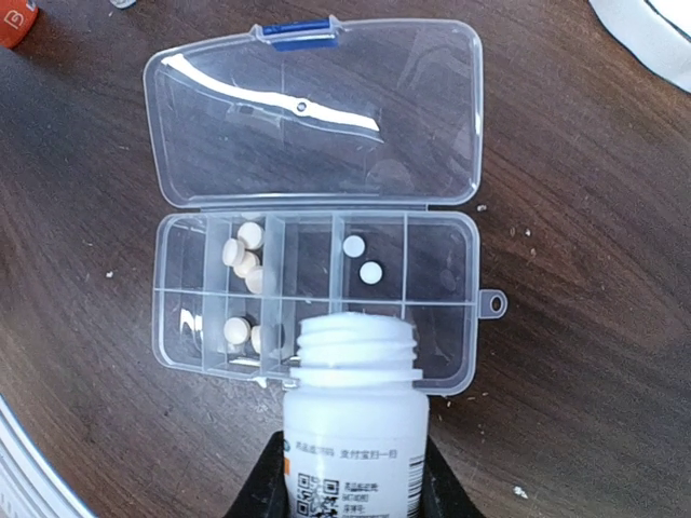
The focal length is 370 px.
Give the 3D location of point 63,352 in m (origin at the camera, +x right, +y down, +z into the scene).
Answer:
(-0.170, 0.057, 0.165)

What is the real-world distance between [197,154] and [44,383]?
0.183 meters

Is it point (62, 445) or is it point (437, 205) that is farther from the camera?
point (62, 445)

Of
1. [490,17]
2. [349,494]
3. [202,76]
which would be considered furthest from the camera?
[490,17]

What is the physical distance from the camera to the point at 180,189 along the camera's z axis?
0.142 meters

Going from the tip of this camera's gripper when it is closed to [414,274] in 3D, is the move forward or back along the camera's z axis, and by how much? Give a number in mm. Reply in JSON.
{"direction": "forward", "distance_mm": 47}

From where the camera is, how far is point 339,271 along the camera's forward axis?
0.136 metres

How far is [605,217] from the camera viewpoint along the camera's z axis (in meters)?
0.130

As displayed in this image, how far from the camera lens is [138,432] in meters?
0.153

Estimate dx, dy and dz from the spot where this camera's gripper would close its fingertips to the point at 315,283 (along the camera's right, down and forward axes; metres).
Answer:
(-0.015, -0.044, 0.051)

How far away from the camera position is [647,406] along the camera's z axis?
4.67 inches

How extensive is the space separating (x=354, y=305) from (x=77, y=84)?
0.782 feet

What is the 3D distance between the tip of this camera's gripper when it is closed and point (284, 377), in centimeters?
4.6

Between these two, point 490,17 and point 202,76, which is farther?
point 490,17

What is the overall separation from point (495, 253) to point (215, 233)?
0.369 feet

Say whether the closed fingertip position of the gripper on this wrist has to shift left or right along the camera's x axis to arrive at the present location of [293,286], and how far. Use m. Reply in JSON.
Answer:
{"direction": "left", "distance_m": 0.024}

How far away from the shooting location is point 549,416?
127mm

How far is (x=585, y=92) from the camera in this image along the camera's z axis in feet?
0.445

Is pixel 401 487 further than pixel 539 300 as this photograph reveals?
No

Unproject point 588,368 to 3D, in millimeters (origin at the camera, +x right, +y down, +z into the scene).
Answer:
(99, 47, 126)

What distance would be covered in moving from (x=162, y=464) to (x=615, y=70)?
0.998ft

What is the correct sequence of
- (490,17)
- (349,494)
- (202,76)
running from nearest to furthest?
1. (349,494)
2. (202,76)
3. (490,17)

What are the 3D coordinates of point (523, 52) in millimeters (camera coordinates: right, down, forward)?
(82, -97, 142)

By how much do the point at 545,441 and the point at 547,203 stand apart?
100 mm

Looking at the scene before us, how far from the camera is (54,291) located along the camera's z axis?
6.67 inches

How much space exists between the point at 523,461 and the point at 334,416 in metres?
0.113

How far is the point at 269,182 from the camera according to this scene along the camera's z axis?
147 millimetres
